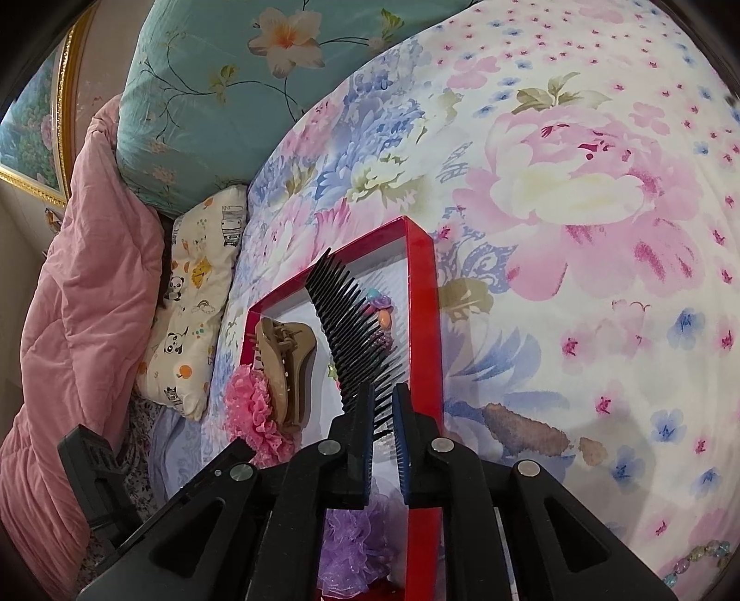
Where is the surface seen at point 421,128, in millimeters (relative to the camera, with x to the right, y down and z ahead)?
(39, -164, 206)

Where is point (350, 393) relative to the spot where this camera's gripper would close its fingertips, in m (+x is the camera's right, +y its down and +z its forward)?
(-0.016, 0.009, 0.036)

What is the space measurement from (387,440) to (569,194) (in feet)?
0.551

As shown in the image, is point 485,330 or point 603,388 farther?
point 485,330

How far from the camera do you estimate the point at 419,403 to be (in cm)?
12.1

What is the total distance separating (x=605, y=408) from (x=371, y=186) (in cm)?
23.1

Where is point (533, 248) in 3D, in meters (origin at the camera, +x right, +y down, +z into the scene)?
(0.077, -0.034, 0.121)

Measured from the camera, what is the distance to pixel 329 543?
11.6 cm

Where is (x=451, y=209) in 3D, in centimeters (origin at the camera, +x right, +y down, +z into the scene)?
(4.7, -6.8, 16.6)

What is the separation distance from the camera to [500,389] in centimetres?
12.0

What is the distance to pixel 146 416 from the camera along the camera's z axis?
45.5 centimetres

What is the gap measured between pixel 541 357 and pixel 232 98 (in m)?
0.467

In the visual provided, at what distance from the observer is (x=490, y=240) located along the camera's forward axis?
0.140m

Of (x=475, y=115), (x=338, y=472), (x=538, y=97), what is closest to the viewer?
(x=338, y=472)

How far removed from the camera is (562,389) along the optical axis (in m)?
0.099

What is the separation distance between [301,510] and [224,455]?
0.486 feet

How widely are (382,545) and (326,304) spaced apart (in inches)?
6.25

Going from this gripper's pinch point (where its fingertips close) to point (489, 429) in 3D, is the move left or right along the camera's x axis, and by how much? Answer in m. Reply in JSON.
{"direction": "right", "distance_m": 0.052}

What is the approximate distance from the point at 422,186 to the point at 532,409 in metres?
0.161

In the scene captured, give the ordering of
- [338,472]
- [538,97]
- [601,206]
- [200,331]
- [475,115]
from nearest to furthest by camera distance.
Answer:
[338,472]
[601,206]
[538,97]
[475,115]
[200,331]

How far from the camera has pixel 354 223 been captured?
0.752 ft

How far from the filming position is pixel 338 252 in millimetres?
189

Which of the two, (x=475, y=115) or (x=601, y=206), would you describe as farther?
(x=475, y=115)

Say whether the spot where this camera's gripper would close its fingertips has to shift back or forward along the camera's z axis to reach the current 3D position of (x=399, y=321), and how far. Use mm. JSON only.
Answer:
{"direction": "forward", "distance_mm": 42}

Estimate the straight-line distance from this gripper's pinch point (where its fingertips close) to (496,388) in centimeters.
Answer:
5.6

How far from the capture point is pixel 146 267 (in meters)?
0.446

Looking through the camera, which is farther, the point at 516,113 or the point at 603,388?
the point at 516,113
